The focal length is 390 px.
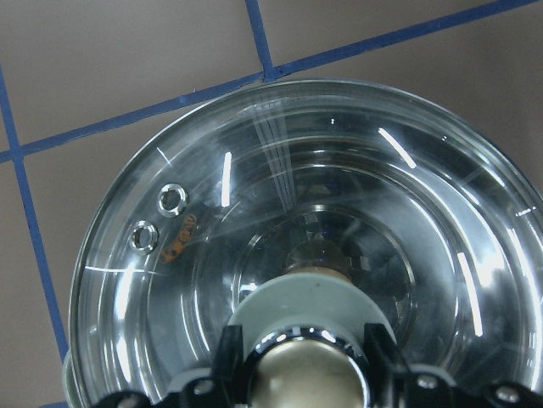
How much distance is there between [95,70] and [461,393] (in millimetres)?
365

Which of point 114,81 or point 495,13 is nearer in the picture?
point 495,13

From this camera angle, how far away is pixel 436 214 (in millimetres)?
231

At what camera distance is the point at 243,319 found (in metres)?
0.158

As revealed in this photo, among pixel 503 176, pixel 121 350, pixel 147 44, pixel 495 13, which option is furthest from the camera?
pixel 147 44

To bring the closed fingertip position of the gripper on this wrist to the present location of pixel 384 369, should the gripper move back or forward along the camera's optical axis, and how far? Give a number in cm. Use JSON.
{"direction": "back", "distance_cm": 3.5}

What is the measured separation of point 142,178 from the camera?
20.5cm

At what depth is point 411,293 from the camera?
0.267 m

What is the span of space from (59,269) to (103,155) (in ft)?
0.366

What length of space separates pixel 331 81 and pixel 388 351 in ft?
0.419

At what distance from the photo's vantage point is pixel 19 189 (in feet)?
1.185

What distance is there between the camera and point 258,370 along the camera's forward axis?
0.137 metres

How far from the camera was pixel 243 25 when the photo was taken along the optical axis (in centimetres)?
33.3

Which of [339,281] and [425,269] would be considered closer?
[339,281]

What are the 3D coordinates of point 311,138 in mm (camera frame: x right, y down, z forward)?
(19, -34, 210)

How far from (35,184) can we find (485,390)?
0.382 m

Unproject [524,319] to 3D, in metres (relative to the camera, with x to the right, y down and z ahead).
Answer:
(0.121, 0.057, 0.190)

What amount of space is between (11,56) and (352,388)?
406 mm

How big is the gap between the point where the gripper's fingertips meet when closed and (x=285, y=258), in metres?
0.116

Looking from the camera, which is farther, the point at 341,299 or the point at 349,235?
the point at 349,235

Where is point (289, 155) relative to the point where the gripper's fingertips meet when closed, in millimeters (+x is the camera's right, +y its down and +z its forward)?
(-3, -86, 60)

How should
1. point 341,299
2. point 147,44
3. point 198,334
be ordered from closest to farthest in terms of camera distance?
point 341,299, point 198,334, point 147,44

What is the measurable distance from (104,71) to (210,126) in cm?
20.1

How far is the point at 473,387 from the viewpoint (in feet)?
0.698

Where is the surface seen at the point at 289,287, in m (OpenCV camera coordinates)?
(0.005, 0.035, 0.160)

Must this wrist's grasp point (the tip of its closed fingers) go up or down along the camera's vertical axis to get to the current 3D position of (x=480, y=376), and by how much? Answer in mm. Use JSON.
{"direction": "down", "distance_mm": 34}

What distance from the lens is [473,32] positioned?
0.310 metres
